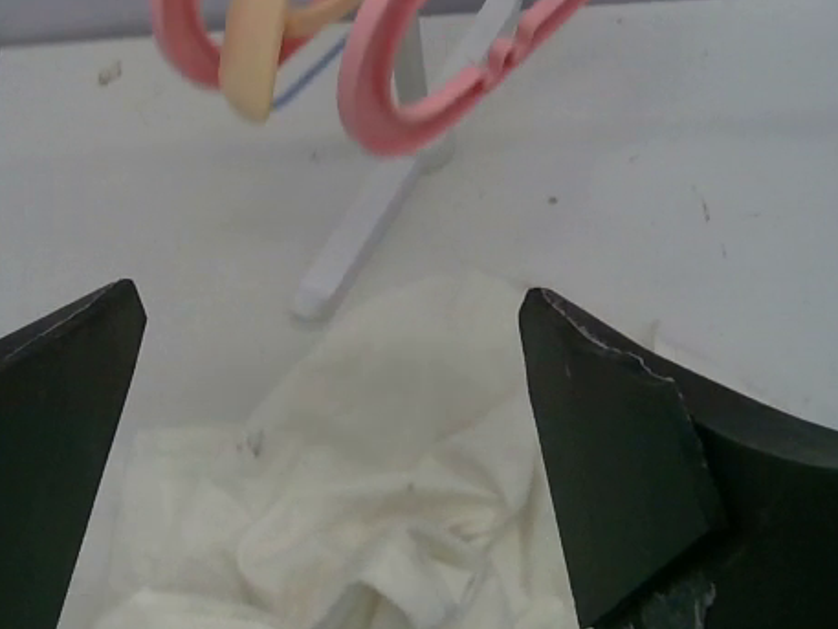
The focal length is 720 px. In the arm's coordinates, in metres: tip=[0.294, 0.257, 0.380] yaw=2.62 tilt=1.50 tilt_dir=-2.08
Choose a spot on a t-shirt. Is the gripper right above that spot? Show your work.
T-shirt: pixel (376, 508)
Where the gripper would land: (467, 557)
Error right in the image ≈ -0.057 m
Error up in the image ≈ 0.037 m
Image right, in the arm's axes = (cos(yaw), sin(yaw)) = (cos(2.62), sin(2.62)) = (-0.867, 0.498)
Image up, in the arm's axes = (-sin(yaw), cos(yaw)) = (-0.498, -0.867)
Move = error right × image right + error up × image up = -0.057 × (-0.867, 0.498) + 0.037 × (-0.498, -0.867) = (0.031, -0.060) m
Target = tip + move = (0.294, 0.257) + (0.031, -0.060) = (0.325, 0.197) m
Length of the move = √(0.031² + (-0.060)²) = 0.068 m
Lined up (within 0.02 m)? 0.068 ≥ 0.02, so no
